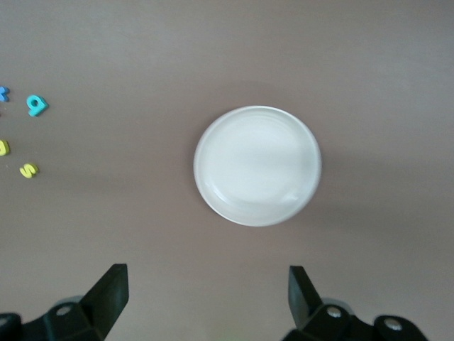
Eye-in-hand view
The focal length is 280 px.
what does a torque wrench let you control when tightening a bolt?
The tightening torque applied
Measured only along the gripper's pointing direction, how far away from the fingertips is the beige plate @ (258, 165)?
11.7 in
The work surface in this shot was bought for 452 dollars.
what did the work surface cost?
The work surface cost 452 dollars.
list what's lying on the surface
White plate, several small colourful letter-like pieces
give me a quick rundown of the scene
An empty round white plate sits near the middle of a plain greyish-beige surface. A few small blue, teal and yellow letter- or number-like pieces are along the left edge. Two black gripper fingers reach in from the bottom.
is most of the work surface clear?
Yes, mostly clear.
